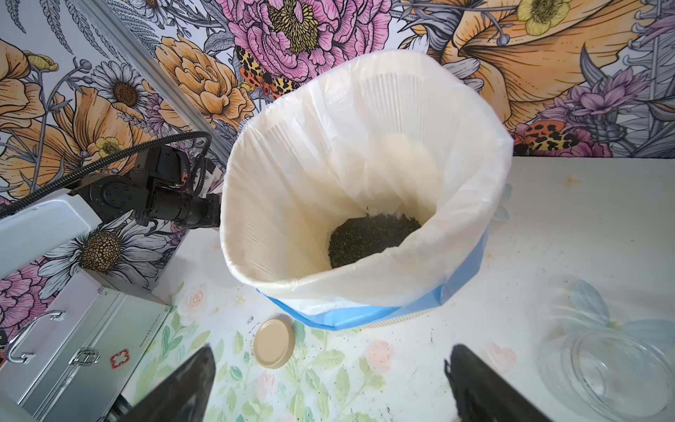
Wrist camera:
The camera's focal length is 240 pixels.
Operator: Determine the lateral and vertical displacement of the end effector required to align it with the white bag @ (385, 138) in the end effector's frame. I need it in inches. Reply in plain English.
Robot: The gripper should go 3.0 inches to the right and 1.3 inches up.
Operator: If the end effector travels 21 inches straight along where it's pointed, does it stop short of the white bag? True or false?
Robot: False.
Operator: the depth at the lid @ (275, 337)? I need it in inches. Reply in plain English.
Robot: It's about 17.9 inches away.
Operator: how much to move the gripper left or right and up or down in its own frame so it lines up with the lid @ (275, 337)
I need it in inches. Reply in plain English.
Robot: To line the gripper up with the lid @ (275, 337) in its own frame, it should move 4.3 inches to the left and 11.9 inches down.
